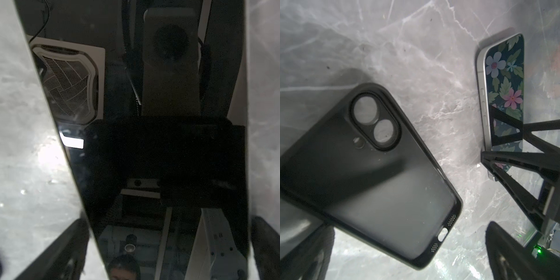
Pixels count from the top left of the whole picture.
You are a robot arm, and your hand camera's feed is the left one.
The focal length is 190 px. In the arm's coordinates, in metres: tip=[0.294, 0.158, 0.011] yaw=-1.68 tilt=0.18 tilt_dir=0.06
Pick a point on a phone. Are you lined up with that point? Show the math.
Phone: at (147, 99)
Spot straight below the gripper: (163, 226)
Error right in the picture ≈ -0.007 m
Error up in the picture ≈ 0.060 m
Picture right, in the arm's axes = (cos(yaw), sin(yaw)) = (cos(-1.68), sin(-1.68)) = (-0.109, -0.994)
Picture up, in the arm's axes = (-sin(yaw), cos(yaw)) = (0.994, -0.109)
Move = error right × picture right + error up × picture up = -0.007 × (-0.109, -0.994) + 0.060 × (0.994, -0.109) = (0.060, 0.000) m
New position = tip + move = (0.294, 0.158) + (0.060, 0.000) = (0.354, 0.158) m
Length of the move = √(0.060² + 0.000²) = 0.060 m
Lined up (within 0.02 m)? 0.060 ≥ 0.02, so no
